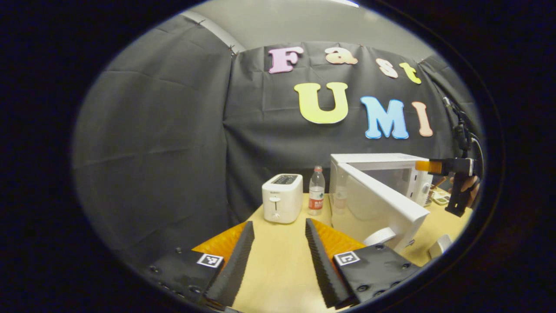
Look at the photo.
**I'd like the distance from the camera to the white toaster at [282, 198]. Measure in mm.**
491 millimetres

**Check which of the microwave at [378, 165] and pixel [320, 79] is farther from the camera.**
Pixel [320, 79]

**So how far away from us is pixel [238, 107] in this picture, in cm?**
87.3 centimetres

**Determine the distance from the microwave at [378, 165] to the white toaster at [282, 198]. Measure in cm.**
36.7 centimetres

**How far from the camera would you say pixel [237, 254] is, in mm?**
72 millimetres

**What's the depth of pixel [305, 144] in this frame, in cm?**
81.5 centimetres

